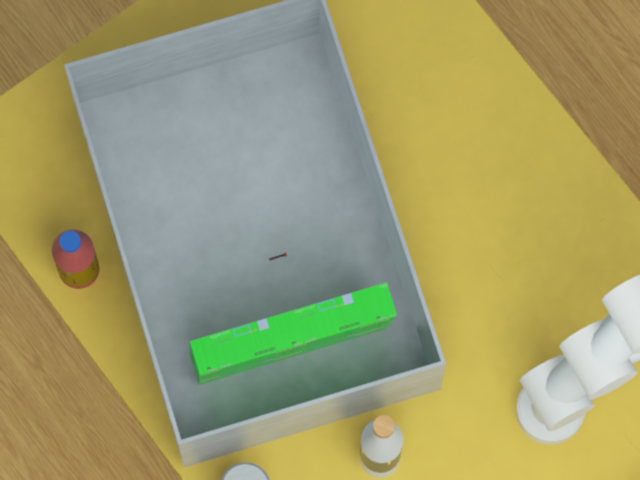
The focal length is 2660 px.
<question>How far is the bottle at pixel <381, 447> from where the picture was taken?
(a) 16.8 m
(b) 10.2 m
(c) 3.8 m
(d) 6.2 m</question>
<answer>c</answer>
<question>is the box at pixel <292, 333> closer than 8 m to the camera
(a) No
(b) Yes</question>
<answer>b</answer>
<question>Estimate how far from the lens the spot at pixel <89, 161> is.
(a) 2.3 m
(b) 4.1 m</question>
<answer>b</answer>
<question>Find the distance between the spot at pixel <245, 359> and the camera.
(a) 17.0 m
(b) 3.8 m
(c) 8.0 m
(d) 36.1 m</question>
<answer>b</answer>
